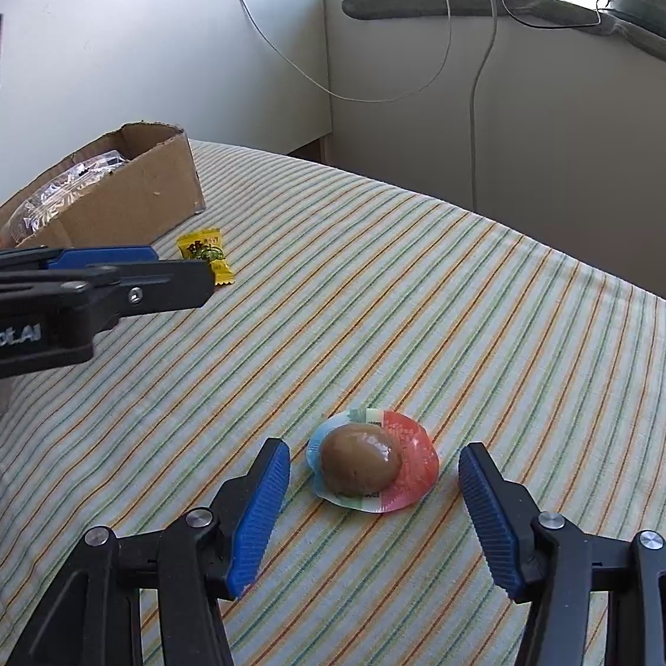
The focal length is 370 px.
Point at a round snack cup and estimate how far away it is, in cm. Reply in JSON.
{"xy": [419, 472], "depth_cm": 11.6}
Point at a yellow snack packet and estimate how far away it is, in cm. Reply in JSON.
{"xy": [199, 245], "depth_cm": 18.7}
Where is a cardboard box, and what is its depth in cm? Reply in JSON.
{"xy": [153, 192], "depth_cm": 18.8}
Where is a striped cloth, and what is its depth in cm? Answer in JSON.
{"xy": [373, 632], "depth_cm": 9.3}
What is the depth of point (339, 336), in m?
0.162
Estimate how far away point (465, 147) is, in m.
0.493
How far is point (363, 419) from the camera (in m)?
0.133
